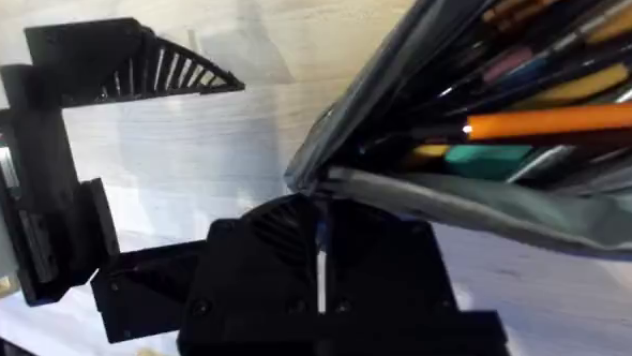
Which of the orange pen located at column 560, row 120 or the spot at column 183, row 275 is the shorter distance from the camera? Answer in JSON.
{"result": "orange pen located at column 560, row 120"}

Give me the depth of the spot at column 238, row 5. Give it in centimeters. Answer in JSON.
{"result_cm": 28.7}

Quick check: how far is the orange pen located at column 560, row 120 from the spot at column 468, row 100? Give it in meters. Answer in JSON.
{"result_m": 0.044}

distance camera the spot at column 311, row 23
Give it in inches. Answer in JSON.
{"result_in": 10.3}

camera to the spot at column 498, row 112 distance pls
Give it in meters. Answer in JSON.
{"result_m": 0.191}

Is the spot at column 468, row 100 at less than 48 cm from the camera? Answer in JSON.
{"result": true}

